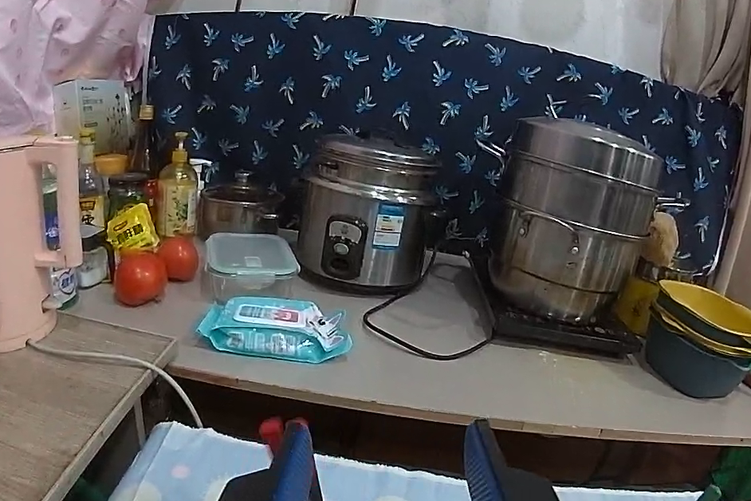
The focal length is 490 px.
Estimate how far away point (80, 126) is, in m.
0.794
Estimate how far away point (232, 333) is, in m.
0.614
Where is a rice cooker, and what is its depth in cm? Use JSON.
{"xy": [369, 217], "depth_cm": 80.6}
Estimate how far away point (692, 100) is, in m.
0.940
